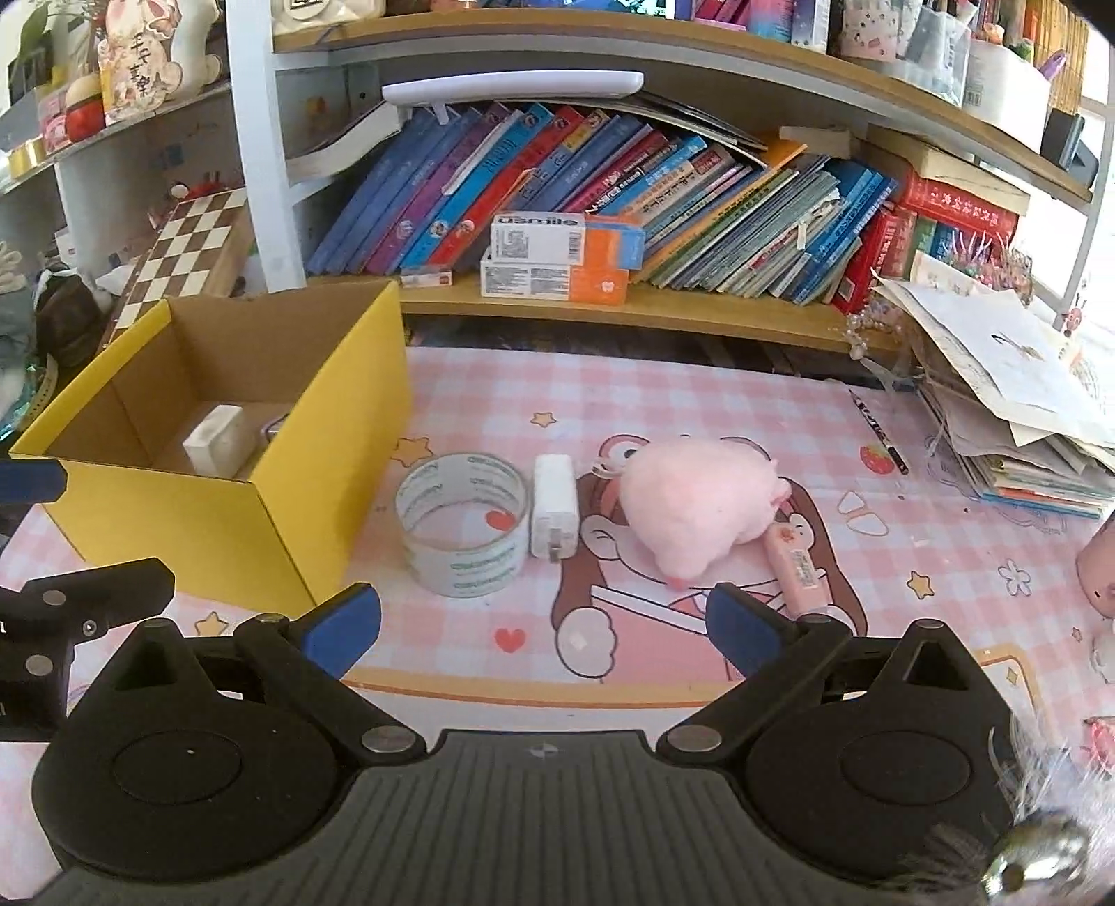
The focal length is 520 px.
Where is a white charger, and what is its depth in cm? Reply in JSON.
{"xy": [555, 506], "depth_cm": 30.5}
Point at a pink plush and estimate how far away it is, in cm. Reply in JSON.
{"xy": [697, 506], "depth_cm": 28.0}
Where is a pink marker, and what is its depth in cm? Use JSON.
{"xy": [795, 565], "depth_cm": 30.2}
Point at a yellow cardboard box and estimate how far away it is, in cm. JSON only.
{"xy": [210, 515], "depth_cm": 22.2}
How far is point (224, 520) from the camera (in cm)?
22.3
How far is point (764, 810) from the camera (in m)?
0.04
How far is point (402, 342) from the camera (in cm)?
39.0
